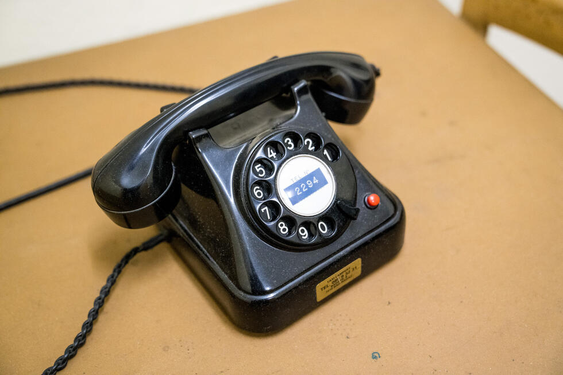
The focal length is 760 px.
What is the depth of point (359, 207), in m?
0.524
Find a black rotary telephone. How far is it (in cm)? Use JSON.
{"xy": [259, 187], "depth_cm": 50.5}
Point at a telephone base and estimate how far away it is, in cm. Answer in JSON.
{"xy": [298, 287], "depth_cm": 49.3}
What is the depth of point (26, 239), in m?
0.593
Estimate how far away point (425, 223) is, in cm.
57.5
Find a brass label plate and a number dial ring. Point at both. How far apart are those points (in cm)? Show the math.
Brass label plate: at (338, 279), depth ≈ 51.5 cm
Number dial ring: at (285, 212), depth ≈ 50.0 cm
Gap in the image plane ≈ 5.9 cm
Depth gap = 51.5 - 50.0 = 1.5 cm
Total distance = √(gap in the image plane² + depth gap²) = √(5.9² + 1.5²) = 6.1 cm
